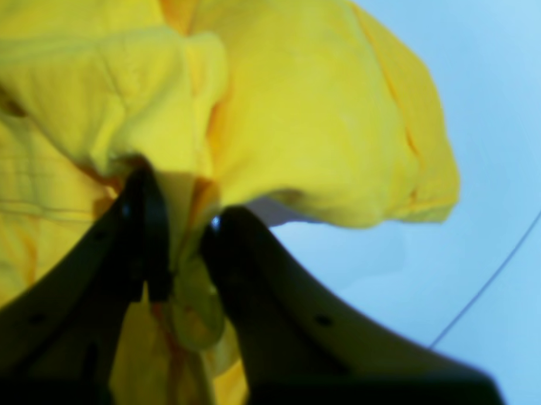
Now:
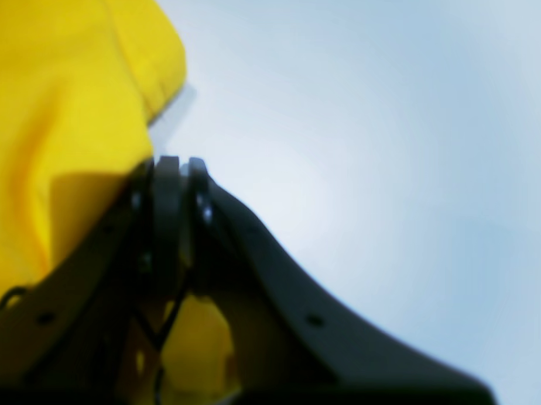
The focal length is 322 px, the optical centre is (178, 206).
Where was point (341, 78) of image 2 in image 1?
out of view
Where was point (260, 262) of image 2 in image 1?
on the gripper
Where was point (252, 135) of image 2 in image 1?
out of view
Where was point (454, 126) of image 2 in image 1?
out of view
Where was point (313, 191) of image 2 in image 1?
out of view
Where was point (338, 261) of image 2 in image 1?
out of view
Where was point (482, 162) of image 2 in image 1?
out of view
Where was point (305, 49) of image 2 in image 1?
out of view
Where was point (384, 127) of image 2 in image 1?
out of view
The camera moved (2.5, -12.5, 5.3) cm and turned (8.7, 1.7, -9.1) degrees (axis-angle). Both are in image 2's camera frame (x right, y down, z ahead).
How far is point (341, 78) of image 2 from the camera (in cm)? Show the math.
Same point in image 1: out of view, so can't triangulate
Depth by eye ≈ 11.9 cm
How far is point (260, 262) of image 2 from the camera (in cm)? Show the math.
Same point in image 1: it moves with the camera, so can't triangulate
Depth by eye ≈ 7.1 cm
